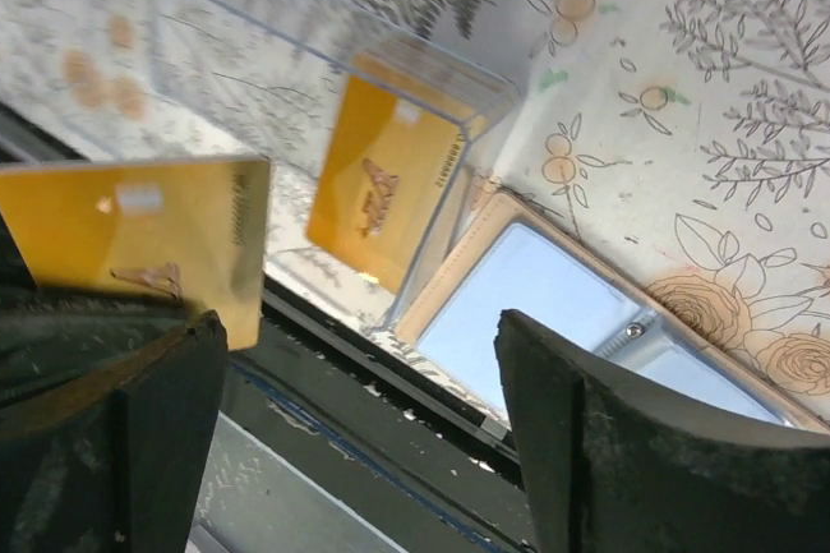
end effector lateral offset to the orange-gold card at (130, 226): left by 0.054 m
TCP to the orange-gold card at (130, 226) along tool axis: 0.006 m
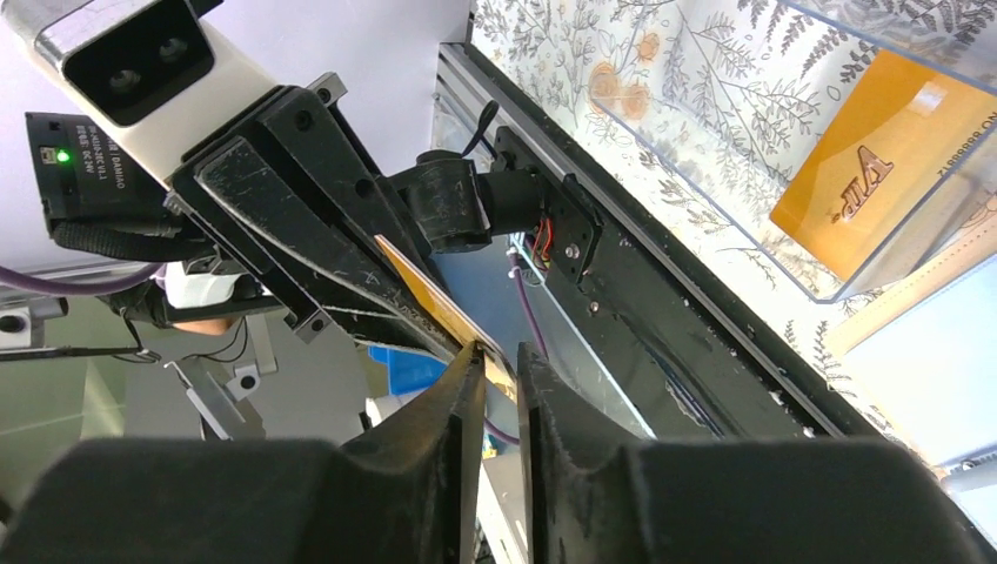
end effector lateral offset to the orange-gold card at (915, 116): right by 0.157 m
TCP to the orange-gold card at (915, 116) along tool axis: 0.091 m
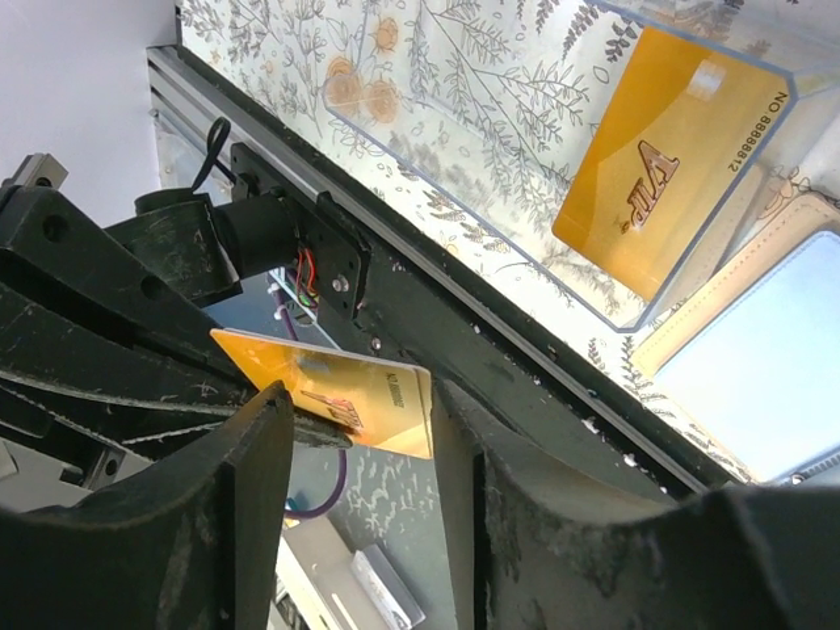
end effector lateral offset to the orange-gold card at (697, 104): right by 0.106 m
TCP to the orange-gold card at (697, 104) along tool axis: 0.085 m
